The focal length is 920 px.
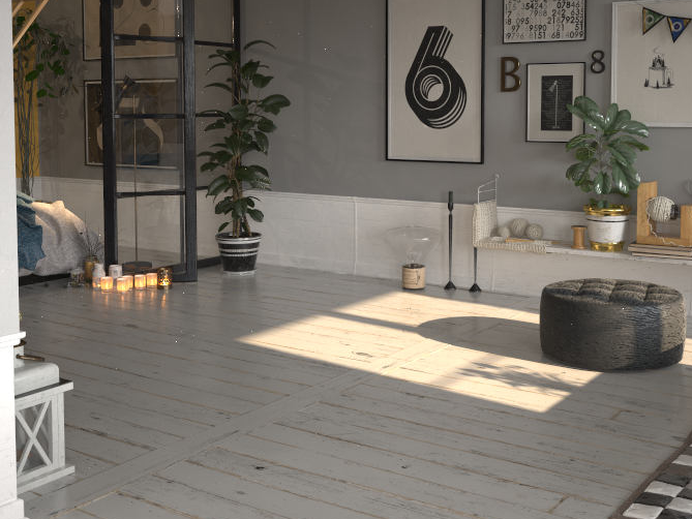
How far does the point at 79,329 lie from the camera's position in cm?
543

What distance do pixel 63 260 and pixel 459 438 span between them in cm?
408

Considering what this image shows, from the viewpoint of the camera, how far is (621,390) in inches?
164

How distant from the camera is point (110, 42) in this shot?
21.0ft

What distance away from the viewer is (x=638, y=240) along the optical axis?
18.0ft

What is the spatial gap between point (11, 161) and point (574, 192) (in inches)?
160

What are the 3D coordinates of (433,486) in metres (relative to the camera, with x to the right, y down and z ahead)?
(0.30, 0.76, 3.16)

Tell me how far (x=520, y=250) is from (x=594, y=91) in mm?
1139

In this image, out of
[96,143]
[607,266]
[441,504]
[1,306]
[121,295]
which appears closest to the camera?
[1,306]

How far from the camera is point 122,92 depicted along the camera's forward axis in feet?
21.3

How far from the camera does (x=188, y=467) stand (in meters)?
3.37

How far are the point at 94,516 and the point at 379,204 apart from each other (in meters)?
4.21

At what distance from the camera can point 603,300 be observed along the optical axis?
445cm

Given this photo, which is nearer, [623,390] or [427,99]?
[623,390]

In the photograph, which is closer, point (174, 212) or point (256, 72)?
point (174, 212)

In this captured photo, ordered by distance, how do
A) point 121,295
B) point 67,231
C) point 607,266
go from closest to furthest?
point 607,266
point 121,295
point 67,231

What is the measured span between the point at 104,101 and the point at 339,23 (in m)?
1.83

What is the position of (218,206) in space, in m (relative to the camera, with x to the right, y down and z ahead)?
(-0.97, -0.41, 7.05)

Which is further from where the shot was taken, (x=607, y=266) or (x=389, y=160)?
(x=389, y=160)

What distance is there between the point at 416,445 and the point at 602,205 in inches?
104

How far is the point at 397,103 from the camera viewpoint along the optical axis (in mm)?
6650

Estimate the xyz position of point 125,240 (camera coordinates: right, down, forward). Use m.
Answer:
(-1.57, -0.14, 6.67)

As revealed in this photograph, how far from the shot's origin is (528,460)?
3.37m
